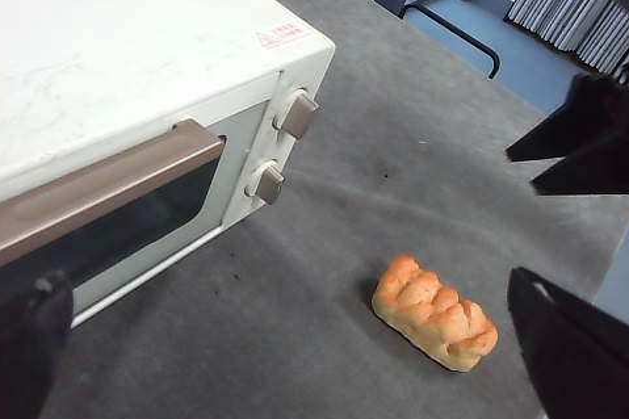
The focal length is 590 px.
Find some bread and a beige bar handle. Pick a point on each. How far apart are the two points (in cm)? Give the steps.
Bread: at (444, 325), depth ≈ 48.8 cm
Beige bar handle: at (3, 230), depth ≈ 24.4 cm
Gap in the image plane ≈ 26.7 cm
Depth gap = 48.8 − 24.4 = 24.4 cm
Distance = √(gap in the image plane² + depth gap²) = √(26.7² + 24.4²) = 36.2 cm
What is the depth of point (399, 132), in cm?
75.9
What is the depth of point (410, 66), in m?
0.905
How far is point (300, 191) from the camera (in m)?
0.613
